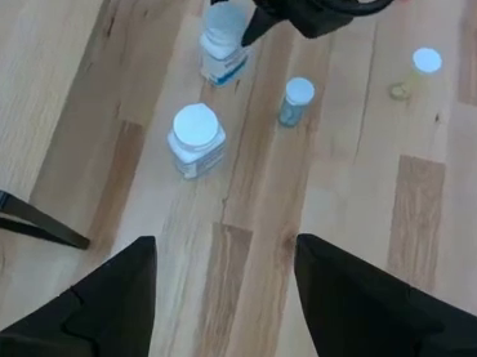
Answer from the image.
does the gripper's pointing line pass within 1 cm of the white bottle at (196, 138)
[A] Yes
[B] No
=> B
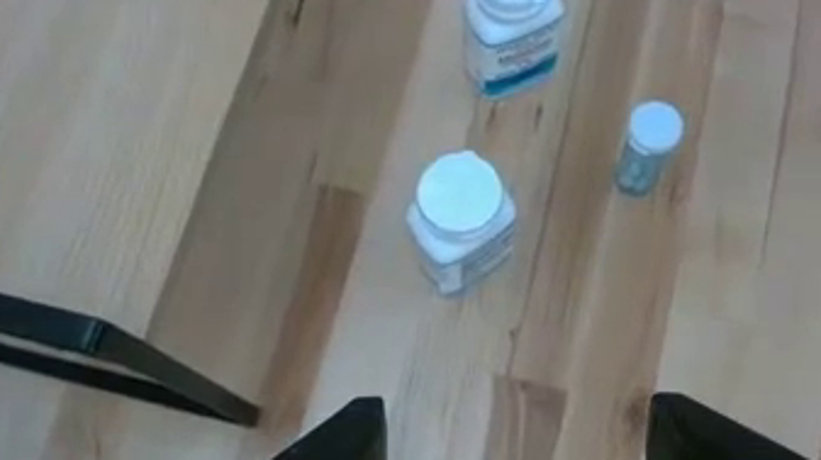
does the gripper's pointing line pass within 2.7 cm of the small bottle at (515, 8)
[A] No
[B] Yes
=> A
